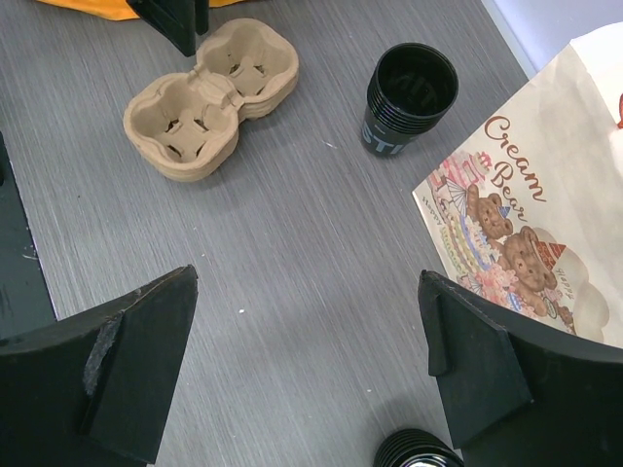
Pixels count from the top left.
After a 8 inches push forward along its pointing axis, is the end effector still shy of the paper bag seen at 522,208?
No
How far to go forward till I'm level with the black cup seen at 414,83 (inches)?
13.4
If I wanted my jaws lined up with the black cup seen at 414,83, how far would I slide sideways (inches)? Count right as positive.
+4.7
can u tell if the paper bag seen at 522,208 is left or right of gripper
right
